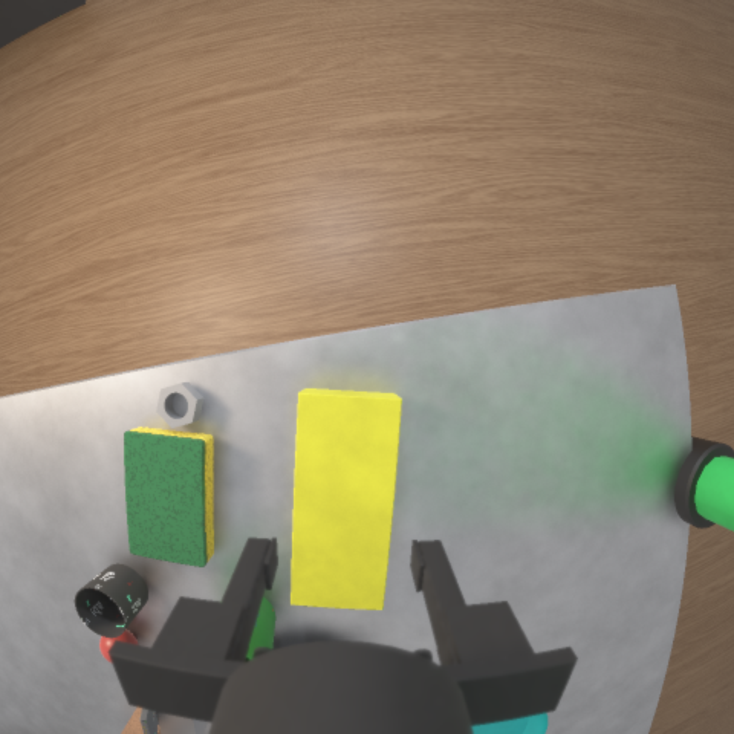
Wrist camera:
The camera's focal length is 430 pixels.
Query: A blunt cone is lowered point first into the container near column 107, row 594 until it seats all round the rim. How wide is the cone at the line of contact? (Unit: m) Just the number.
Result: 0.05
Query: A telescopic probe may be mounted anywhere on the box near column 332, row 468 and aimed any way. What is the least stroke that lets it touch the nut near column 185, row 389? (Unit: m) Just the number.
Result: 0.08
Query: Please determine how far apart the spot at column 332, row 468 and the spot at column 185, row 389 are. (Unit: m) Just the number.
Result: 0.13
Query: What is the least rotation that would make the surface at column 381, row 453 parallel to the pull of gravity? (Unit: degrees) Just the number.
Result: 90
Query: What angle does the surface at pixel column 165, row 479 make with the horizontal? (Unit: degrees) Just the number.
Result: 0
